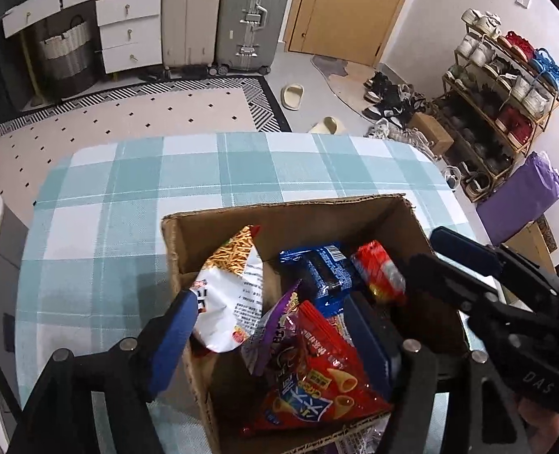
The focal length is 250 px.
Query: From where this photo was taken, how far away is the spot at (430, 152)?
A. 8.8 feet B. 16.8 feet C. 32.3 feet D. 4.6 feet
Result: D
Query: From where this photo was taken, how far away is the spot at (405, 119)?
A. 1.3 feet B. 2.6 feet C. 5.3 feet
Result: C
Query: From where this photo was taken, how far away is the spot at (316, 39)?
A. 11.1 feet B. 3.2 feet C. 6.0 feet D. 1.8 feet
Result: C
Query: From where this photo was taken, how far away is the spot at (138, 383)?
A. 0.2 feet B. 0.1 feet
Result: A
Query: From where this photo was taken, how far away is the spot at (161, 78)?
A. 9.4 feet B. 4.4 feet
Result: B
